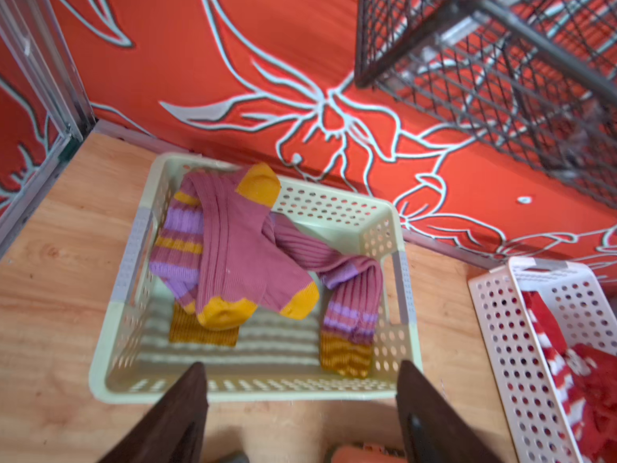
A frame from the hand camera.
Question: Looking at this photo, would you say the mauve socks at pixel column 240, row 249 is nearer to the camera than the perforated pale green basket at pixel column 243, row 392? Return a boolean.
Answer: False

